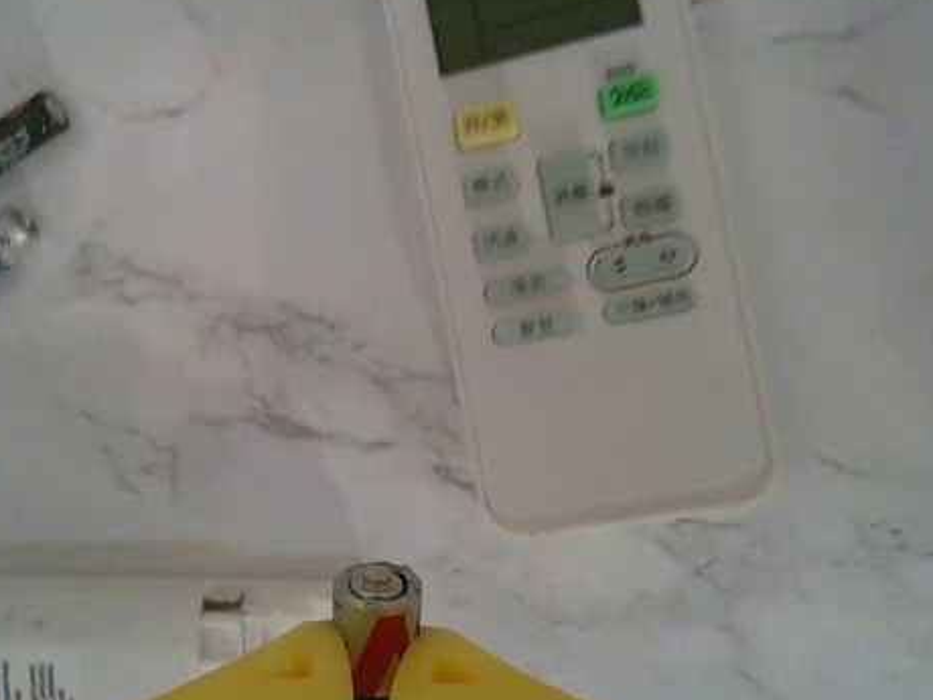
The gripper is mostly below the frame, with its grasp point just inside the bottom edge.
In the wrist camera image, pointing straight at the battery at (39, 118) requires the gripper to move up.
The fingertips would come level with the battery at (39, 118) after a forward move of 12 centimetres.
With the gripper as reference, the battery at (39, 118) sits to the left.
